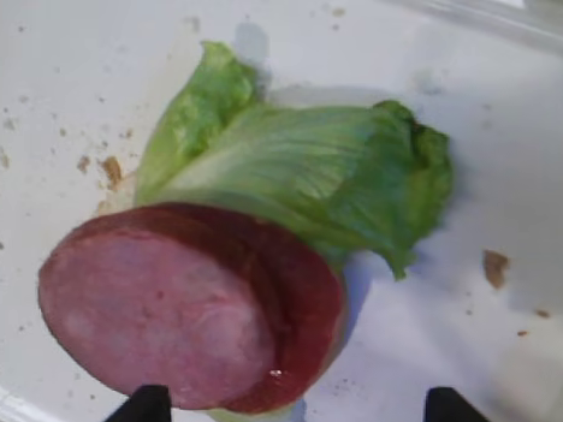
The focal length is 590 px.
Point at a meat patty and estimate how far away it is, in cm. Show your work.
Position in the image: (153, 297)
Edge pixels: (40, 274), (272, 334)
Apparent size = √((272 - 40)² + (334 - 274)²) = 240 px
Actual size ≈ 6.4 cm
Distance = focal length · actual size / apparent size = 590 · 6.4 / 240 = 15.7 cm
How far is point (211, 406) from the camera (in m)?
0.161
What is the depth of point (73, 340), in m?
0.161
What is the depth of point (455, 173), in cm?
16.5
